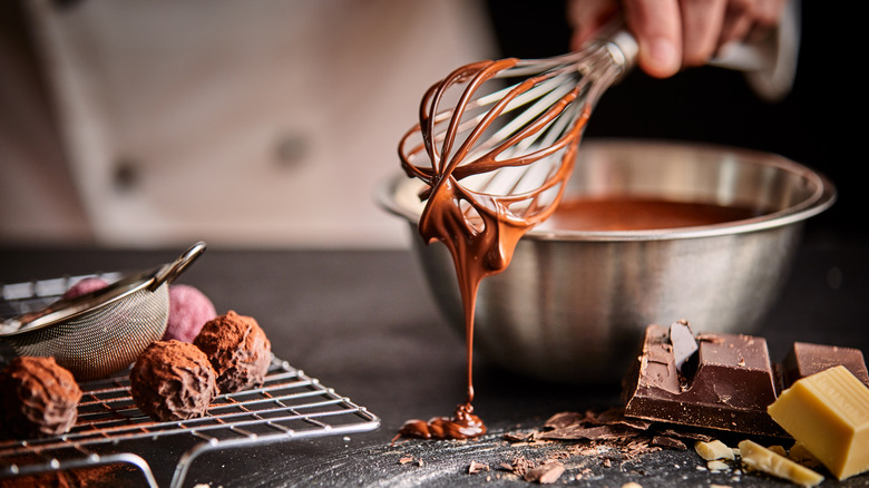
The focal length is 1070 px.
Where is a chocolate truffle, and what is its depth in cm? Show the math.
Location: (173, 381)
Edge pixels: (129, 373), (216, 389)
Span in pixels = sqrt((216 - 129)^2 + (389 - 373)^2) = 88 px
Real span: about 3.2 cm
Distance = focal length * real span / span in pixels = 1070 * 3.2 / 88 = 38.9 cm
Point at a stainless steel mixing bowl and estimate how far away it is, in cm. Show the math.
Location: (634, 267)
Edge pixels: (443, 311), (835, 197)
Span in pixels = sqrt((835 - 443)^2 + (311 - 197)^2) = 408 px
Real span: about 16.8 cm
Distance = focal length * real span / span in pixels = 1070 * 16.8 / 408 = 44.1 cm
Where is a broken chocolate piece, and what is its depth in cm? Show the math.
Location: (710, 386)
Edge pixels: (628, 377), (774, 391)
Span in pixels = sqrt((774 - 628)^2 + (391 - 377)^2) = 147 px
Real span: about 5.5 cm
Distance = focal length * real span / span in pixels = 1070 * 5.5 / 147 = 40.0 cm
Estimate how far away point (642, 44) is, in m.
0.479
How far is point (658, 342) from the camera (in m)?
0.418
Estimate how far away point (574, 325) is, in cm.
43.5
